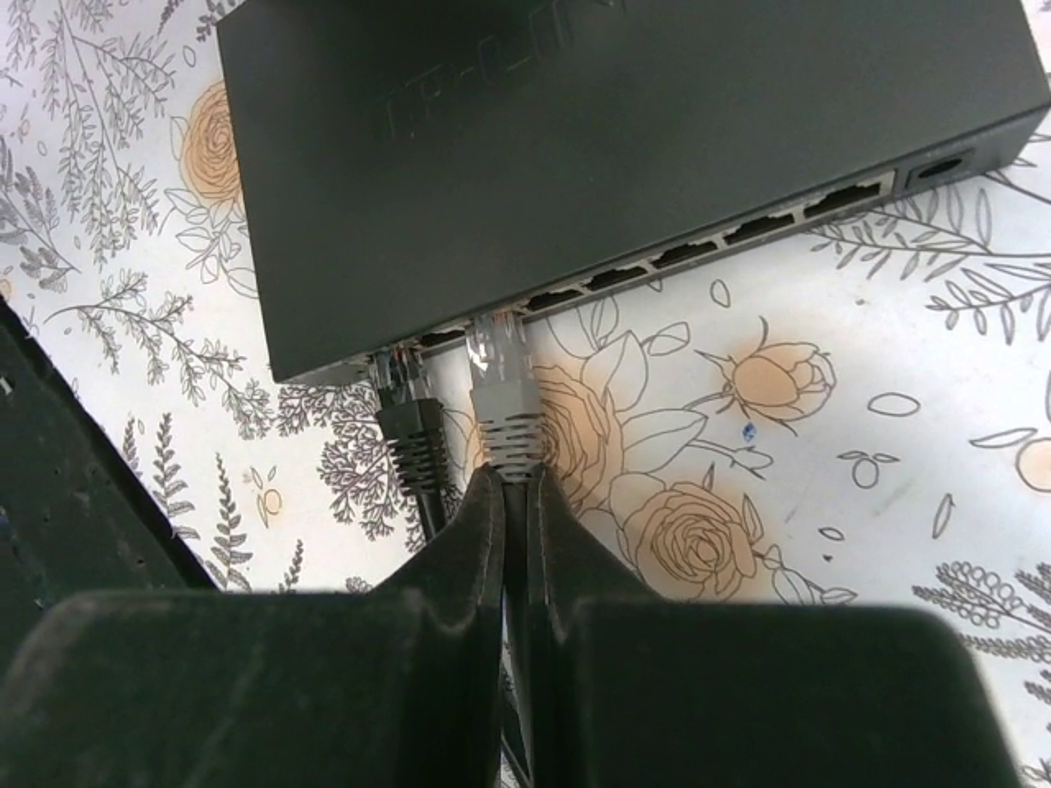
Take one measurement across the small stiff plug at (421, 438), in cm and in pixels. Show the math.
Actual span ≈ 1.3 cm
Opposite edges: (391, 450), (442, 431)
Apparent span = √((442 − 391)² + (450 − 431)²) = 54 px
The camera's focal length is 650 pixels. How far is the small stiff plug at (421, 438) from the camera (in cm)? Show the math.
Depth = focal length × actual span ÷ apparent span = 650 × 1.3 ÷ 54 = 15.6 cm
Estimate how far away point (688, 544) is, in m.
0.138
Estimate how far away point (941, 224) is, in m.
0.117
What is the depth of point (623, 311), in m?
0.145
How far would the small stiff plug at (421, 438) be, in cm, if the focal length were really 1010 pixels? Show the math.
Depth = focal length × actual span ÷ apparent span = 1010 × 1.3 ÷ 54 = 24.3 cm
